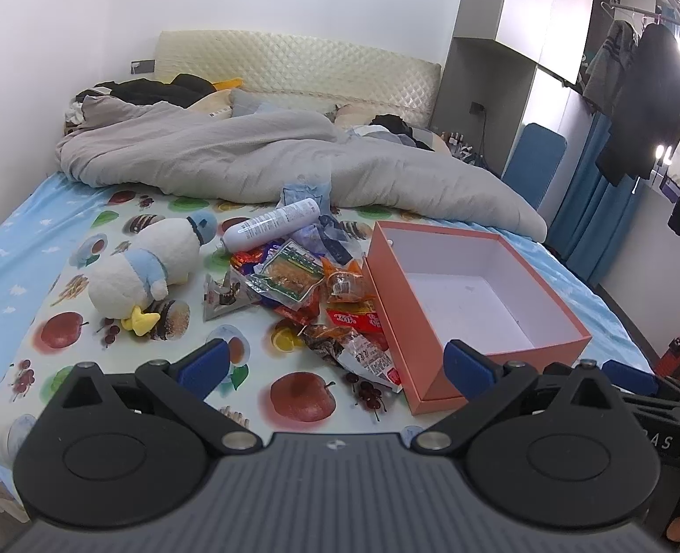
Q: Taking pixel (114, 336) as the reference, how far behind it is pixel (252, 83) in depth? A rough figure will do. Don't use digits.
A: One hundred twenty-six centimetres
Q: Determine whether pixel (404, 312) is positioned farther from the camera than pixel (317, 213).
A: No
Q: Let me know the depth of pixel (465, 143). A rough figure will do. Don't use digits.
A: Two hundred ten centimetres
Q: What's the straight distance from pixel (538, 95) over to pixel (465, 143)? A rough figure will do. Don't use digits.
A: Sixty-eight centimetres
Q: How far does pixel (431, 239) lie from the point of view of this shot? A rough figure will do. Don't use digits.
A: Sixty-six centimetres
